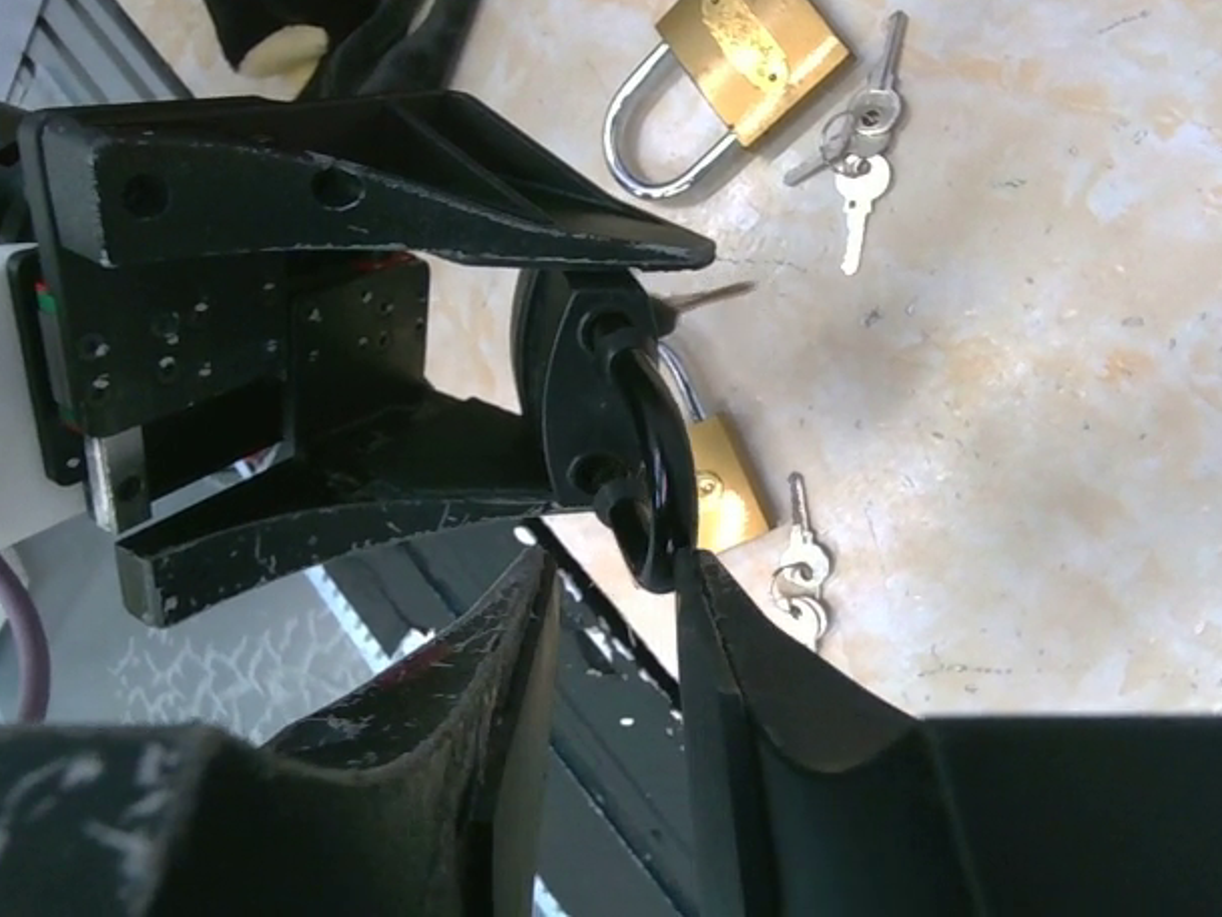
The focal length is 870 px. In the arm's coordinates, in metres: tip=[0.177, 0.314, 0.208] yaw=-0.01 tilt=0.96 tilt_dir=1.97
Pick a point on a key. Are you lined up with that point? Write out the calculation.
Key: pixel (865, 185)
Going straight down, the gripper lands at: (888, 491)
Gap right in the picture ≈ -0.007 m
Gap up in the picture ≈ 0.112 m
Picture right, in the arm's axes = (cos(yaw), sin(yaw)) = (cos(-0.01), sin(-0.01)) = (1.000, -0.010)
Picture up, in the arm's axes = (-sin(yaw), cos(yaw)) = (0.010, 1.000)
Move = gap right × picture right + gap up × picture up = -0.007 × (1.000, -0.010) + 0.112 × (0.010, 1.000) = (-0.006, 0.112) m
New position = tip + move = (0.177, 0.314) + (-0.006, 0.112) = (0.171, 0.426) m
Distance to move = √((-0.006)² + 0.112²) = 0.112 m
Lined up (within 0.02 m)? 0.112 ≥ 0.02, so no
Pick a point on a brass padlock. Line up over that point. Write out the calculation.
Brass padlock: pixel (753, 43)
Going straight down, the gripper lands at: (888, 491)
Gap right in the picture ≈ -0.046 m
Gap up in the picture ≈ 0.166 m
Picture right, in the arm's axes = (cos(yaw), sin(yaw)) = (cos(-0.01), sin(-0.01)) = (1.000, -0.010)
Picture up, in the arm's axes = (-sin(yaw), cos(yaw)) = (0.010, 1.000)
Move = gap right × picture right + gap up × picture up = -0.046 × (1.000, -0.010) + 0.166 × (0.010, 1.000) = (-0.044, 0.166) m
New position = tip + move = (0.177, 0.314) + (-0.044, 0.166) = (0.133, 0.480) m
Distance to move = √((-0.044)² + 0.166²) = 0.172 m
Lined up before moving (within 0.02 m)? 0.172 ≥ 0.02, so no
